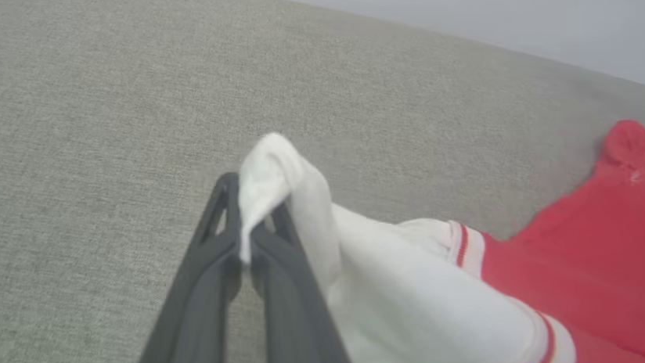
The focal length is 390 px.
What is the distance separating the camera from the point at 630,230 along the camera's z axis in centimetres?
29.2

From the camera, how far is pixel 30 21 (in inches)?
10.69

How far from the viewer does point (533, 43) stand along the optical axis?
697mm

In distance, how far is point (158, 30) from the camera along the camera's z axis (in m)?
0.307

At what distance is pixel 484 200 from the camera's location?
27.7 centimetres

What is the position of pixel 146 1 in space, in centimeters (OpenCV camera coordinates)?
(-16.9, -17.4, 33.8)

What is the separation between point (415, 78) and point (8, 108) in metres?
0.321

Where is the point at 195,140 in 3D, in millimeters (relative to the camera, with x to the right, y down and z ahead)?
(-81, -27, 236)

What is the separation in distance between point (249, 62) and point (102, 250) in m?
0.192

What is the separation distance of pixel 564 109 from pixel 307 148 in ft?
0.926

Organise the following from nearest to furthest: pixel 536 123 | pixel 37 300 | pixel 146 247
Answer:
pixel 37 300 < pixel 146 247 < pixel 536 123

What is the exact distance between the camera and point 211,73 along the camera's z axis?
0.284 metres

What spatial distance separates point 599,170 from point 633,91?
24.5 centimetres

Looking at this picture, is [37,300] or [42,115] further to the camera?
[42,115]

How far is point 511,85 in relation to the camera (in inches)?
15.83

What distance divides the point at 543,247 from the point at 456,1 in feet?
1.635

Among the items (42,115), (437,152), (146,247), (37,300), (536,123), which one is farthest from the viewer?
(536,123)

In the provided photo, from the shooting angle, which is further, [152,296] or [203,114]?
[203,114]

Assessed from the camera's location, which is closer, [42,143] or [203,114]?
[42,143]

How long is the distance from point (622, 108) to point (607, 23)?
1.127 feet

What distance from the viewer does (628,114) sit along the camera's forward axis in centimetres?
43.3

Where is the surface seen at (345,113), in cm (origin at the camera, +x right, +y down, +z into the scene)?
(1.7, -5.3, 29.6)

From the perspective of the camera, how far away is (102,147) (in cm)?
21.3
